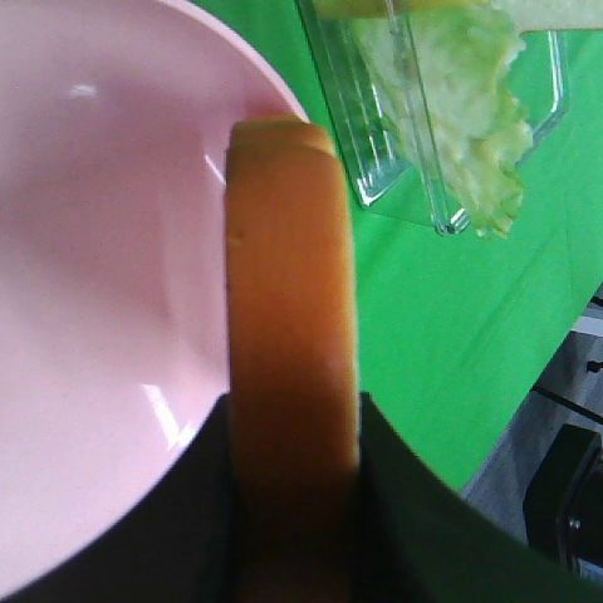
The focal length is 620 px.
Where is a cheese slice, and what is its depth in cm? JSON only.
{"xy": [293, 401], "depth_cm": 8.5}
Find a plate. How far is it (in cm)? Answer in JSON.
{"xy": [60, 128], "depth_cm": 17.3}
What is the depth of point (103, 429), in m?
0.200
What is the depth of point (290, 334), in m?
0.085
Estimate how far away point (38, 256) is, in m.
0.176
